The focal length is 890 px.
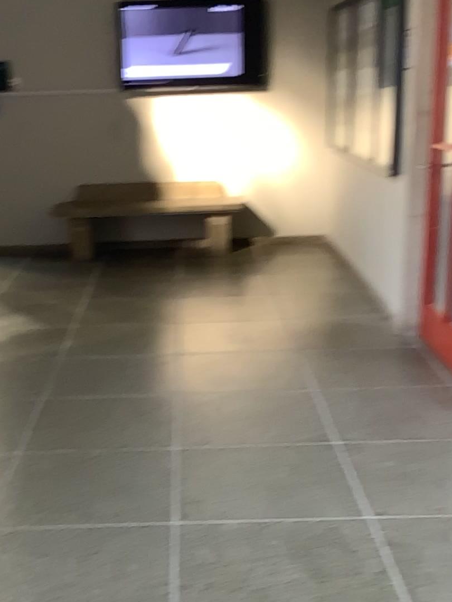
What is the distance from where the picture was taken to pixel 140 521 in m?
3.12

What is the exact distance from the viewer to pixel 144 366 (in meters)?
4.75

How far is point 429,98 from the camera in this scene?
494cm

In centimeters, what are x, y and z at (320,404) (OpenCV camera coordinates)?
(45, 49, 422)

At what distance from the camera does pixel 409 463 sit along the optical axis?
141 inches

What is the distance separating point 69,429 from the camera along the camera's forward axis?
12.9 feet

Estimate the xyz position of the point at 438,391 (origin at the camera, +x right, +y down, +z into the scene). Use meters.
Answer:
(1.04, 0.45, 4.41)

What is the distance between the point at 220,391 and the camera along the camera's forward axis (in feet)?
14.4

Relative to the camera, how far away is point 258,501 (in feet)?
10.7

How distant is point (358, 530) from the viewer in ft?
9.95

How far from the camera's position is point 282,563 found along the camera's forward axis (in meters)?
2.83
